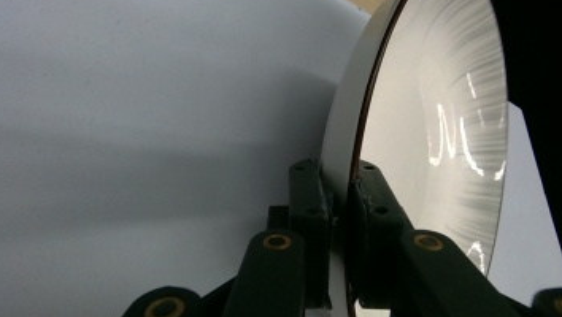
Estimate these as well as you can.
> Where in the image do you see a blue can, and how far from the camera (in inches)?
Not in the image
